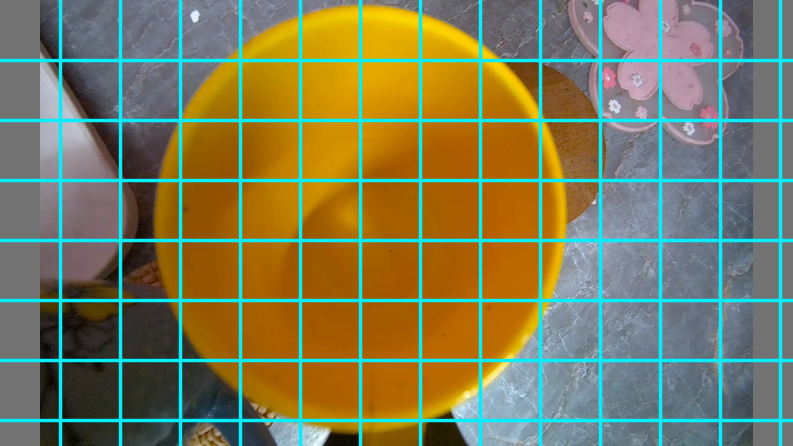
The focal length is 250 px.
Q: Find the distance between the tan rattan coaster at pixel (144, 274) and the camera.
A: 13.2 cm
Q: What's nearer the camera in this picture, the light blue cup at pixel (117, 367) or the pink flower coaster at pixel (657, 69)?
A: The light blue cup
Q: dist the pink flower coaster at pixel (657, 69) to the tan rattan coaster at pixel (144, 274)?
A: 37.3 cm
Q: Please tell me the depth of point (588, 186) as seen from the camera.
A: 16.8 cm
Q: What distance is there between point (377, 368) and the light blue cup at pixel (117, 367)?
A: 6.2 cm
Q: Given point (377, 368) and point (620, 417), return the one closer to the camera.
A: Point (377, 368)
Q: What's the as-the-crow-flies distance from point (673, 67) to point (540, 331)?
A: 22.6 cm
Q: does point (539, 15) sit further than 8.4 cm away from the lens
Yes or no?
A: Yes
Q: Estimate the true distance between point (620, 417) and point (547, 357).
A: 6.3 cm
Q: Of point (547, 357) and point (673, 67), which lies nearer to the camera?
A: Point (547, 357)
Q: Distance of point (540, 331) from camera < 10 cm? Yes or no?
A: No
